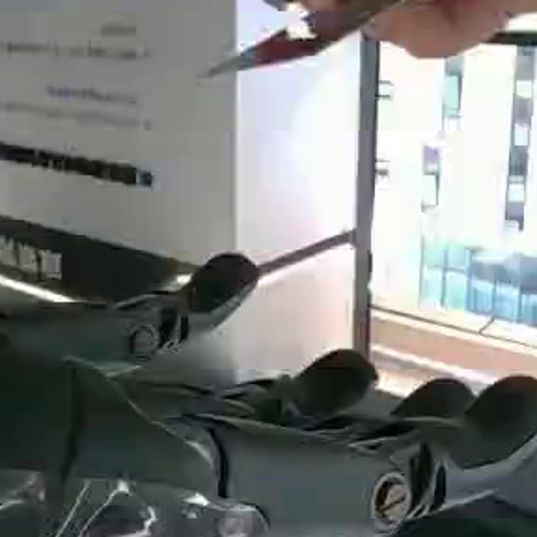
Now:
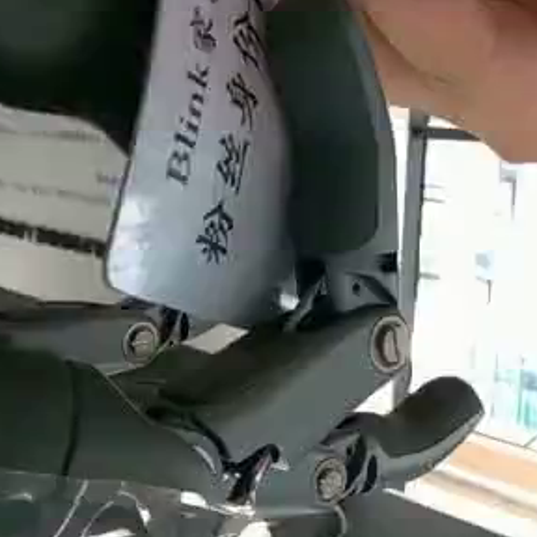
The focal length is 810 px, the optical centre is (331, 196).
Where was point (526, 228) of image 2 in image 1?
[473, 121]
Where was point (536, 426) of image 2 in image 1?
[484, 311]
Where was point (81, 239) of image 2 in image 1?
[36, 153]
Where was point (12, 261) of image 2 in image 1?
out of view
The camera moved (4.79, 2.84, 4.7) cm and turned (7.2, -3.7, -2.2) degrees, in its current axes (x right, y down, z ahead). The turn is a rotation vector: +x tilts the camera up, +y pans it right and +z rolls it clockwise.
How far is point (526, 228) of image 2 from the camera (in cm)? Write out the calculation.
Match in image 1: (473, 121)
Lens distortion: small
Corrected for the turn = (473, 121) rotated by (-7.2, 3.7, 2.2) degrees = (528, 229)
Shift in x = 528 − 526 = 2 px, too small to triangulate
Estimated depth ≈ 402.0 cm
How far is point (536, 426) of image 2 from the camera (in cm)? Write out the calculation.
Match in image 1: (484, 311)
Lens distortion: small
Corrected for the turn = (484, 311) rotated by (-7.2, 3.7, 2.2) degrees = (537, 427)
Shift in x = 537 − 536 = 1 px, too small to triangulate
Estimated depth ≈ 408.2 cm
